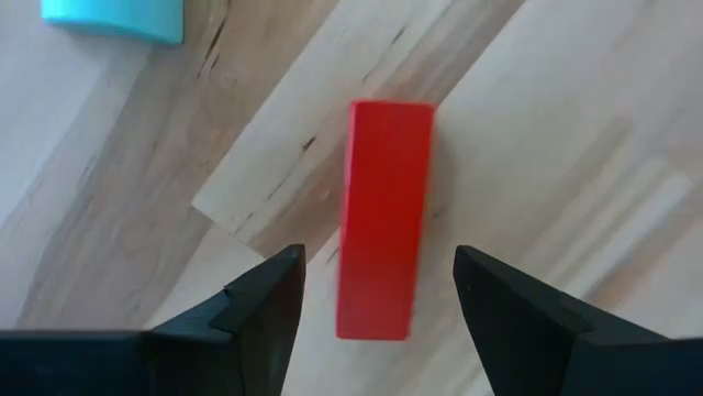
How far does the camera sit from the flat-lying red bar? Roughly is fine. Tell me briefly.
Approximately 11 cm.

